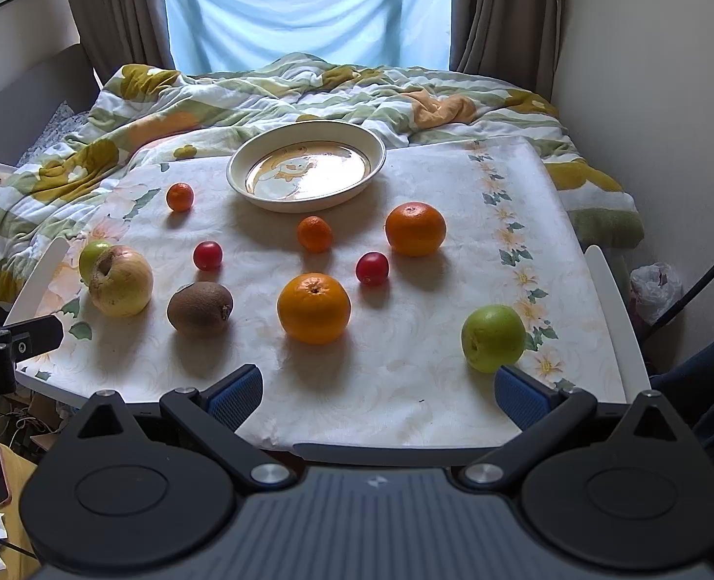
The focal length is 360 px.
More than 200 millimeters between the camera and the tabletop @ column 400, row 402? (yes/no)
yes
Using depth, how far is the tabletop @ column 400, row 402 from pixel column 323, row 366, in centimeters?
around 6.7 centimeters
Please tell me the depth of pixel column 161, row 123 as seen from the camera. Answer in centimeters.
around 89.3 centimeters
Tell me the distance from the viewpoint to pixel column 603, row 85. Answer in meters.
around 0.813 meters
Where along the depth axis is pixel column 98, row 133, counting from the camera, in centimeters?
around 92.3 centimeters
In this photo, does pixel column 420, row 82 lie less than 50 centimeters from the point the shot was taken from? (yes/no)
no
